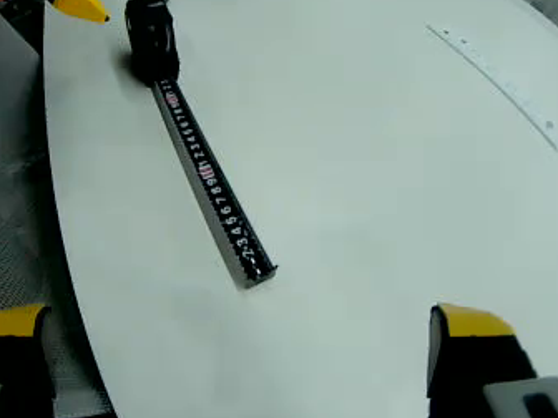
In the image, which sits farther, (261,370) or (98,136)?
(98,136)

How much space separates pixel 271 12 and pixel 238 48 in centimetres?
11.0

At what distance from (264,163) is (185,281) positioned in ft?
0.417

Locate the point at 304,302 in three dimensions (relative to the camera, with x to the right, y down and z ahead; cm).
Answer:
(2.0, 7.0, 25.6)

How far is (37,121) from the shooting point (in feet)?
1.058

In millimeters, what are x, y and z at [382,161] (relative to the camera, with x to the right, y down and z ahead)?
(102, -44, 332)

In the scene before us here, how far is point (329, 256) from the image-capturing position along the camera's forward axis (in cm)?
27.7

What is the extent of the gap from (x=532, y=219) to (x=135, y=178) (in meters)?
0.411

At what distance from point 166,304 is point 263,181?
0.132 m

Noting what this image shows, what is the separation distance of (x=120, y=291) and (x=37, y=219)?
0.113 meters

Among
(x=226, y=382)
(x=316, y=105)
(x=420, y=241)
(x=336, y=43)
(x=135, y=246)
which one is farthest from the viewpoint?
(x=336, y=43)

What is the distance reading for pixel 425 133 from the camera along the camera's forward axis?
360 mm

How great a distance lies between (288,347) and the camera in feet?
0.783

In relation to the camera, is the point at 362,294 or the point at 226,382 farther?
the point at 362,294

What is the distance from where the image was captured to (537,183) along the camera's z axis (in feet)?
1.140

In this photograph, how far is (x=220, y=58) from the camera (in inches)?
15.03

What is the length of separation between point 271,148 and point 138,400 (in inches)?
9.53

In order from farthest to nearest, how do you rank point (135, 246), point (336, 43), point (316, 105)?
1. point (336, 43)
2. point (316, 105)
3. point (135, 246)

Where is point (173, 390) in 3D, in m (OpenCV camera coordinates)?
(-0.067, 0.128, 0.212)

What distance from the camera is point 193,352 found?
22.8 cm

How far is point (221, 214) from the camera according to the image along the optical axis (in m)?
0.270

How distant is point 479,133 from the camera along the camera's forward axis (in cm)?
37.4
